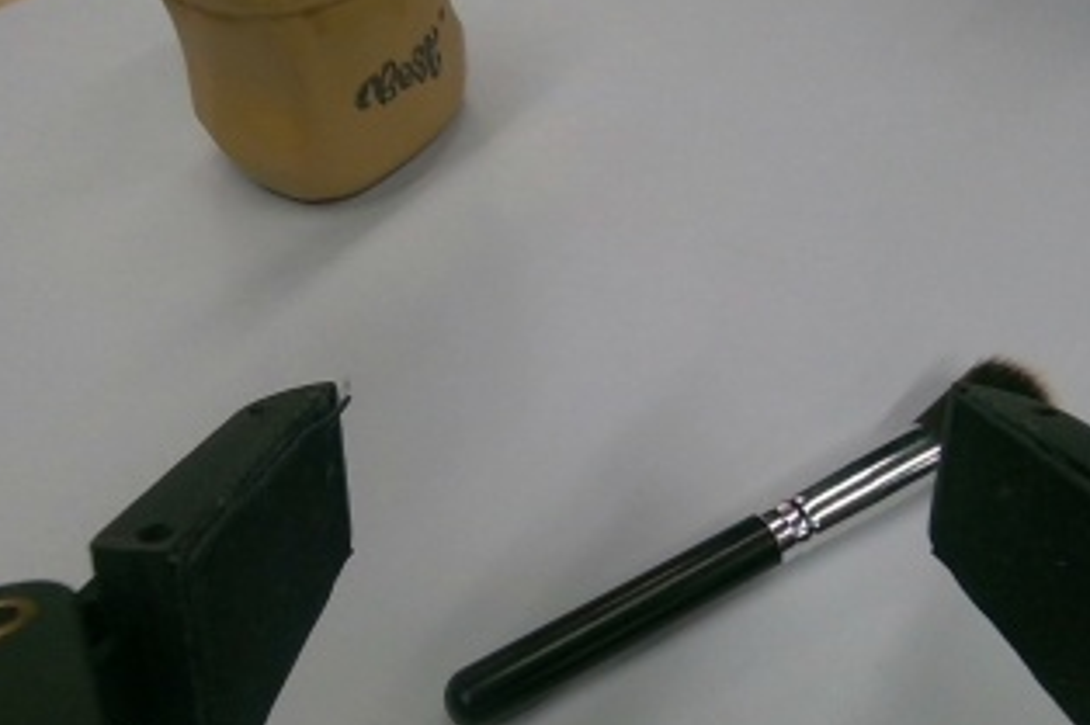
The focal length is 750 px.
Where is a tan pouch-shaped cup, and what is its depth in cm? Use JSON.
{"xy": [324, 43], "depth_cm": 19.1}
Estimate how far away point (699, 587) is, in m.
0.15
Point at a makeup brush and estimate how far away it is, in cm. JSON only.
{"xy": [515, 678], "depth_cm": 14.6}
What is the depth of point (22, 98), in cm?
26.7
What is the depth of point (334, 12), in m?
0.19
